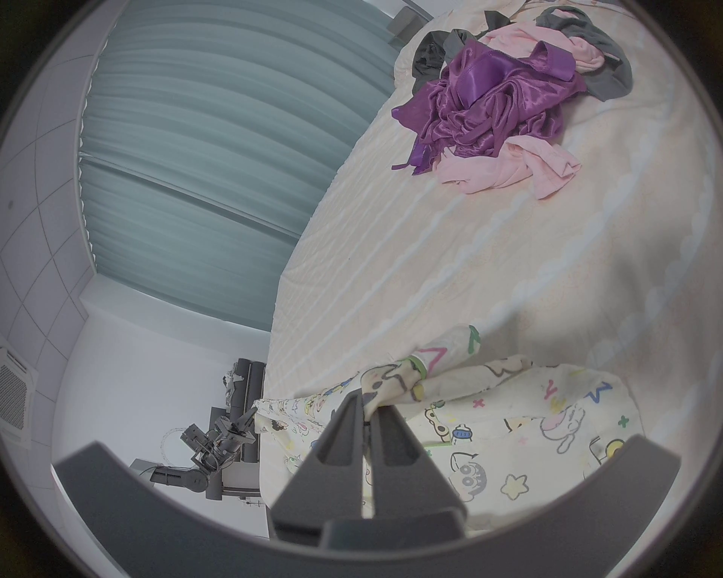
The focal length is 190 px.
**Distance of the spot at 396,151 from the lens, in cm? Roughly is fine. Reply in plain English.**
In camera coordinates, the spot at 396,151 has a depth of 43 cm.

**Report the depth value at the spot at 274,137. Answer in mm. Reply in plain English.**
The distance from the camera to the spot at 274,137 is 1009 mm.

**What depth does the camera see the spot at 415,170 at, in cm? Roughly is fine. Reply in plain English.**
The z-distance from the camera to the spot at 415,170 is 33 cm.

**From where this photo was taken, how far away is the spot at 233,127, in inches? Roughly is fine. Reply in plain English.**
The spot at 233,127 sits 35 in from the camera.

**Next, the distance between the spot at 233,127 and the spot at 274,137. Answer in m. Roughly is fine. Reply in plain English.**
The spot at 233,127 and the spot at 274,137 sit about 0.30 m from each other.

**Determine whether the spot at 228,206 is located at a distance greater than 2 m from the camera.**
no

